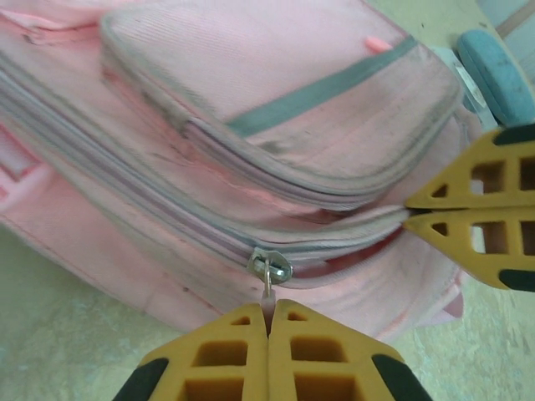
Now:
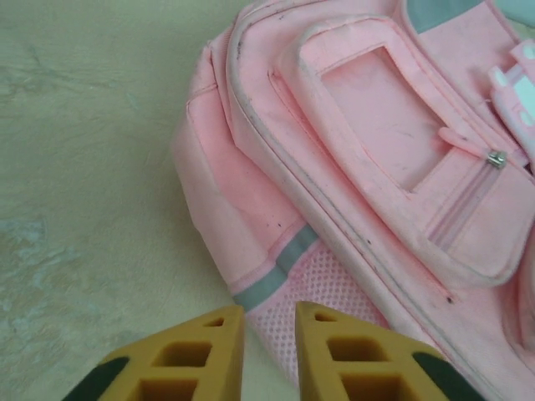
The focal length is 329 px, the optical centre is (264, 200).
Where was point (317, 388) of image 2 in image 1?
on the gripper
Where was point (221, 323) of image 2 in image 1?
on the gripper
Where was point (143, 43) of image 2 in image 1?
out of view
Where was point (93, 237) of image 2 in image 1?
out of view
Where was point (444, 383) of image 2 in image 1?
on the gripper
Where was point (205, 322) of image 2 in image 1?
on the gripper
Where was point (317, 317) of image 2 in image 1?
on the gripper
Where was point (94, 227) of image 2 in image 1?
out of view
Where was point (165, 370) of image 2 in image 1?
on the gripper
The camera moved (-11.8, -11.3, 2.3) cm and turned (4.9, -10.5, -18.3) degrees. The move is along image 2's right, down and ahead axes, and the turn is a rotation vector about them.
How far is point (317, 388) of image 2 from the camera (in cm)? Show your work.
Match in image 1: it moves with the camera, so can't triangulate
Depth by eye ~ 5.6 cm
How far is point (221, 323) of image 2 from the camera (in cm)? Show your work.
Match in image 1: it moves with the camera, so can't triangulate
Depth by eye ~ 7.9 cm
